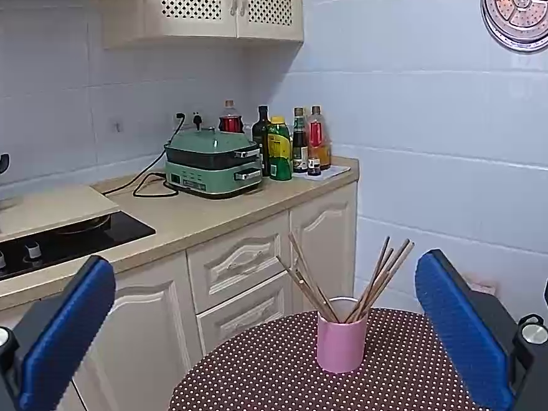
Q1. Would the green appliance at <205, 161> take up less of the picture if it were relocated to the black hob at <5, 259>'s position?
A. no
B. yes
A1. A

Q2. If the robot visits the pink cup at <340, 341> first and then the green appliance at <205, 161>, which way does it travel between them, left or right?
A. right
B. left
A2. B

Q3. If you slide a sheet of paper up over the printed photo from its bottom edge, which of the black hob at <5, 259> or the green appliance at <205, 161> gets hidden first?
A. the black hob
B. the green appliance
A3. A

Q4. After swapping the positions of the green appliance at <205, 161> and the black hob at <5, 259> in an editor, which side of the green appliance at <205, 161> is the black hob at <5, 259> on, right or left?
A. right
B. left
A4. A

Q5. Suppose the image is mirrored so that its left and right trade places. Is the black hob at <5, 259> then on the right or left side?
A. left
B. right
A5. B

